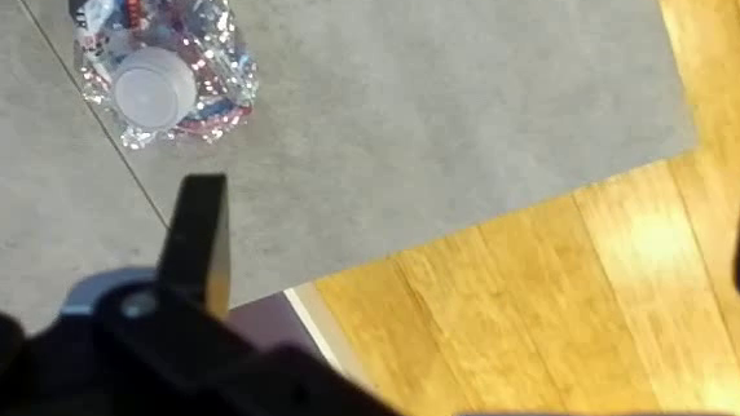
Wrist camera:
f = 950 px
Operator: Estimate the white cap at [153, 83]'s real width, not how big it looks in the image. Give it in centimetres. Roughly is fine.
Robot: roughly 3 cm
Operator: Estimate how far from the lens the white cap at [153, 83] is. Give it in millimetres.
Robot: roughly 319 mm
